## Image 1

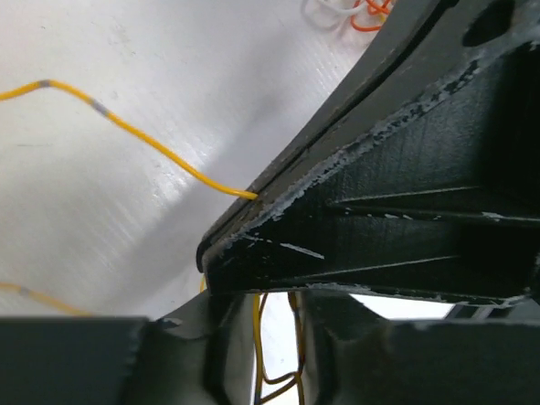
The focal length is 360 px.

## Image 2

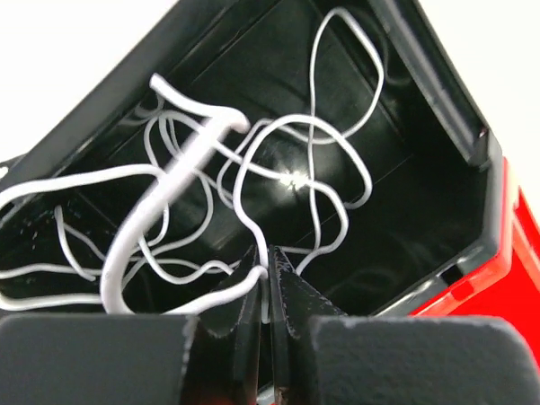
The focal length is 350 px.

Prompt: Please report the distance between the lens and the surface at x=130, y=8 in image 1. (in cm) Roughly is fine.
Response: 15

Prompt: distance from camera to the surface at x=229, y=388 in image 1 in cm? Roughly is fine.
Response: 6

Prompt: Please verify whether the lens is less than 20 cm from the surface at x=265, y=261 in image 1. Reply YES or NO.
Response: YES.

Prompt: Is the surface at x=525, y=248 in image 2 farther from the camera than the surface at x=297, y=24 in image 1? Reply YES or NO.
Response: NO.

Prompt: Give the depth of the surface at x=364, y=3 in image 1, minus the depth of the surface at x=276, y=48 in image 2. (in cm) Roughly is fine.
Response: 4

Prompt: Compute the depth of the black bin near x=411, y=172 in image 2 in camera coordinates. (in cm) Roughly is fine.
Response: 17

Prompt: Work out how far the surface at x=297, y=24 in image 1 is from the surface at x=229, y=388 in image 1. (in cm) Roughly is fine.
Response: 18

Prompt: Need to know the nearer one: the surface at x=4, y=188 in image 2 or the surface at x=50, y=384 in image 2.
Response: surface at x=50, y=384 in image 2

